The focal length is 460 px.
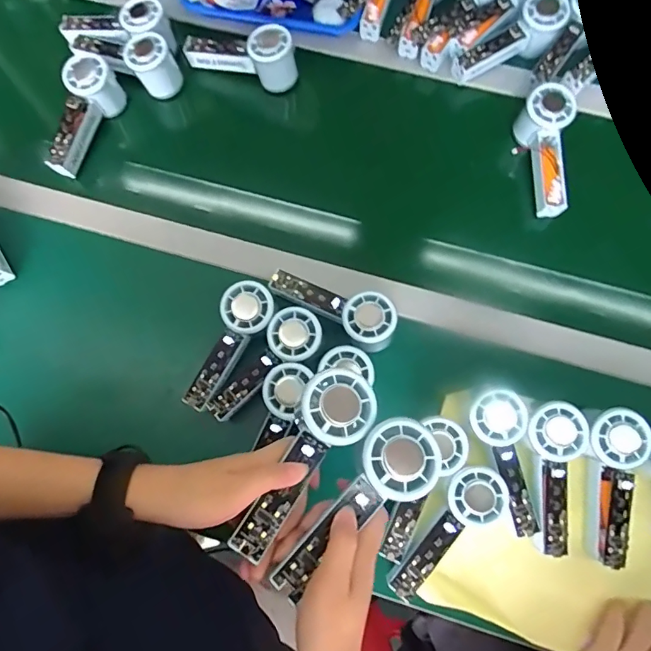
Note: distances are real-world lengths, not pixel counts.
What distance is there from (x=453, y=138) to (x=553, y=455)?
0.545 m

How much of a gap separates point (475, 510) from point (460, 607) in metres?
0.107

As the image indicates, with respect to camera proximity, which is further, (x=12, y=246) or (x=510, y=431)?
(x=12, y=246)

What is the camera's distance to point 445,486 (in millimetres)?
450

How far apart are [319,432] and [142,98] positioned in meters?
0.541

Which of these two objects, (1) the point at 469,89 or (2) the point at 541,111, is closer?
(2) the point at 541,111

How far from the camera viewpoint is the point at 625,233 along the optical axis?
2.414 feet

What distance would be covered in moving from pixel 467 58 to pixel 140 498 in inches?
24.70

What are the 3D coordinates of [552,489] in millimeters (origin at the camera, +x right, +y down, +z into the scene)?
(228, 165, 458)

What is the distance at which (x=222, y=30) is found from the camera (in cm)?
65.9

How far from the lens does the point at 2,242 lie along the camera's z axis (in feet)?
1.888

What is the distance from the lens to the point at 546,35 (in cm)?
58.8

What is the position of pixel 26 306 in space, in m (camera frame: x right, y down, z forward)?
(-0.381, -0.025, 0.582)

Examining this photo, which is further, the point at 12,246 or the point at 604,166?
the point at 604,166

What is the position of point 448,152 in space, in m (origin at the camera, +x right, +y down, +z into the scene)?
(0.221, -0.310, 0.817)

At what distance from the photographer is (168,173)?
40.01 inches

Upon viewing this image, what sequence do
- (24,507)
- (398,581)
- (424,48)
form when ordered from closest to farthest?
(24,507) → (398,581) → (424,48)

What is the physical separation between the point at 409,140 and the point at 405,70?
20.8cm

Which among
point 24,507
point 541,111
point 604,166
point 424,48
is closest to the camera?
point 24,507

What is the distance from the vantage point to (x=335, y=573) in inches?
11.71

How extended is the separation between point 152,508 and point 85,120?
1.690ft

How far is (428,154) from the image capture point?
0.874m

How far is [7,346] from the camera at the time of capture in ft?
1.881
